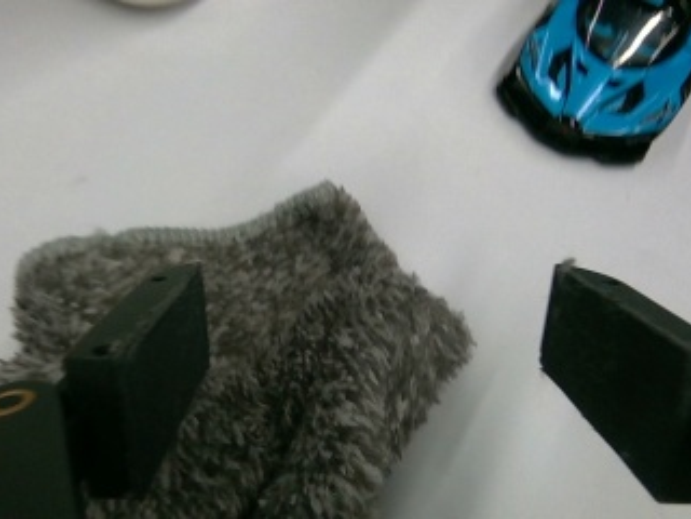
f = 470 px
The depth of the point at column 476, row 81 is 21.4 cm.
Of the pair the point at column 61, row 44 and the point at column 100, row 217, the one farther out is the point at column 61, row 44.
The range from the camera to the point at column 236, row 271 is 15.0 cm.
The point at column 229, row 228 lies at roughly 15.7 cm from the camera.
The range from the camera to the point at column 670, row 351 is 6.8 cm.
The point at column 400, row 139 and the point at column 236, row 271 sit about 9.3 cm from each other.
